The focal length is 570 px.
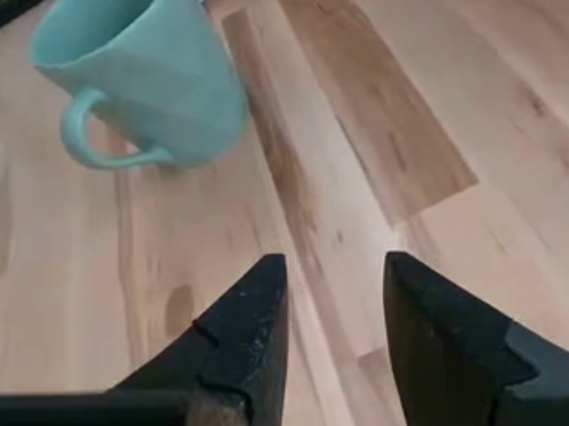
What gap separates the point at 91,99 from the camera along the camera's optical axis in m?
0.27

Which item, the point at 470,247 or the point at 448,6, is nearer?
the point at 470,247

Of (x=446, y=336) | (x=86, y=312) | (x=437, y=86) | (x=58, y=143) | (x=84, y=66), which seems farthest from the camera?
(x=58, y=143)

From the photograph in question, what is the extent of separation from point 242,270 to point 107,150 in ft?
0.53

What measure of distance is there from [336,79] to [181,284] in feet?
0.47

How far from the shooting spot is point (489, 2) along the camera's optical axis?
30.2cm

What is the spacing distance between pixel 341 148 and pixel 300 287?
0.08 metres

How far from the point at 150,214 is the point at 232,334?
0.27 m

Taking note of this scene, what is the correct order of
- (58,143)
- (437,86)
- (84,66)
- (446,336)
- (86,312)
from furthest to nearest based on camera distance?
(58,143)
(86,312)
(437,86)
(84,66)
(446,336)

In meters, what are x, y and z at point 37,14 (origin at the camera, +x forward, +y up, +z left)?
(0.570, 0.204, 0.254)

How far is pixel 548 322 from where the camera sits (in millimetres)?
204

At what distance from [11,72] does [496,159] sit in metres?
0.45

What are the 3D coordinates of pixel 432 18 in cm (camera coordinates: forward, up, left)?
(31.5, 11.0, -8.4)

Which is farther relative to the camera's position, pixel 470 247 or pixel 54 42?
pixel 54 42

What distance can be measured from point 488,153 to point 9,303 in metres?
0.28

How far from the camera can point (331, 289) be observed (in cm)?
25.0

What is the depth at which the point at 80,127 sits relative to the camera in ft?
0.87

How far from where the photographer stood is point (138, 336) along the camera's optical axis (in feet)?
0.93

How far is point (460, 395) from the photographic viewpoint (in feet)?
0.24

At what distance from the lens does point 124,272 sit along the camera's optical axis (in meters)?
0.31

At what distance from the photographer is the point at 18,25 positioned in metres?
0.58

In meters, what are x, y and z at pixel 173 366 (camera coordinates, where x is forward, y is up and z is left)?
(0.065, -0.017, 0.012)

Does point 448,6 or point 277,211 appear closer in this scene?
point 277,211
